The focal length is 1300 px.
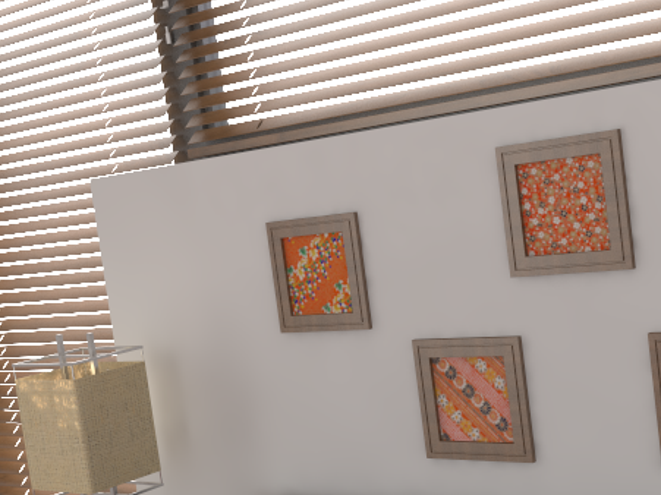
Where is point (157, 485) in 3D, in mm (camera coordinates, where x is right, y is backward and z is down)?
(-324, -2406, 448)

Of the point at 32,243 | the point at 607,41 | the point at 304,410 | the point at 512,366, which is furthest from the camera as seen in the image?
the point at 32,243

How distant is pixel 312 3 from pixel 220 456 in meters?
0.90

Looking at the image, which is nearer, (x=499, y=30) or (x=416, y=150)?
(x=416, y=150)

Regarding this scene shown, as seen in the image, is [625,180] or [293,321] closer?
[625,180]

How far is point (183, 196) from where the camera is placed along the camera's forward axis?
8.08 feet

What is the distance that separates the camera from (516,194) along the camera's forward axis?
2.00 meters

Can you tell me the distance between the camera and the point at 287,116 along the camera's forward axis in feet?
8.70

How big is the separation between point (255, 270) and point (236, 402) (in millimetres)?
264

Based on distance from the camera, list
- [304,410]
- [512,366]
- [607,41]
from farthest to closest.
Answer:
[304,410]
[607,41]
[512,366]

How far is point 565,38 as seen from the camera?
2.26 m

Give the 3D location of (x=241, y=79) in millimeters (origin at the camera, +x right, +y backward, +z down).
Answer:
(-185, -2695, -344)

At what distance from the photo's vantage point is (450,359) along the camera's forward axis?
6.98ft

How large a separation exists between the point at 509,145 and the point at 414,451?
55 centimetres

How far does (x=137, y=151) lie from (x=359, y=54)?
26.0 inches

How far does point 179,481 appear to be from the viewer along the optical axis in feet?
8.44

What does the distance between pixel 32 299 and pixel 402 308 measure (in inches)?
53.5

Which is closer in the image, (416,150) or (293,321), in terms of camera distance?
(416,150)

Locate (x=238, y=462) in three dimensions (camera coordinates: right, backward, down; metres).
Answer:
(-0.18, -2.46, 0.41)

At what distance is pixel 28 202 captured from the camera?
3176 mm

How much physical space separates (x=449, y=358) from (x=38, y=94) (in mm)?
1437

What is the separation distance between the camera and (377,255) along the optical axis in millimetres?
2194

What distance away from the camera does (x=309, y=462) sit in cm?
235
